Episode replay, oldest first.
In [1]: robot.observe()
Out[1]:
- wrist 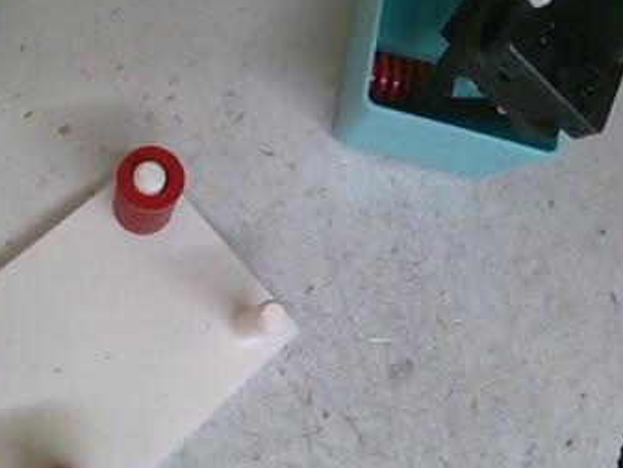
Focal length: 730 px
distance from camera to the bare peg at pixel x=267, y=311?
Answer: 36 cm
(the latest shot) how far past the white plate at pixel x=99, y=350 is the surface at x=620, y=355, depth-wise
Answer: 9 cm
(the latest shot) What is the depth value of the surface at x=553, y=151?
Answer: 36 cm
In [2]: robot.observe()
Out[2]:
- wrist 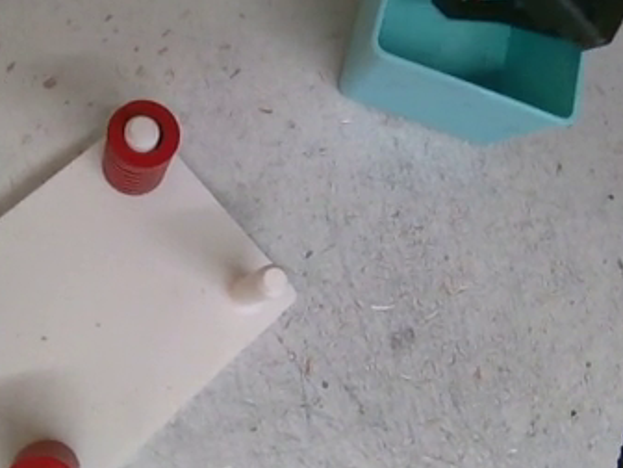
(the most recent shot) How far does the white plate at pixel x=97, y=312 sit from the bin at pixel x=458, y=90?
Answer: 20 cm
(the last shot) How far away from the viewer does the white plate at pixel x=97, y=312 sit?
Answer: 33 cm
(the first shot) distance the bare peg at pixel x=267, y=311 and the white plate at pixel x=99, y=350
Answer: 8 cm
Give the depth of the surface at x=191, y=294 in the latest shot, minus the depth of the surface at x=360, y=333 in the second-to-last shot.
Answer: -5 cm
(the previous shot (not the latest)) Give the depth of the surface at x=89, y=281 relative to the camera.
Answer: 35 cm
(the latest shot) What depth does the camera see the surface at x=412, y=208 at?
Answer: 40 cm
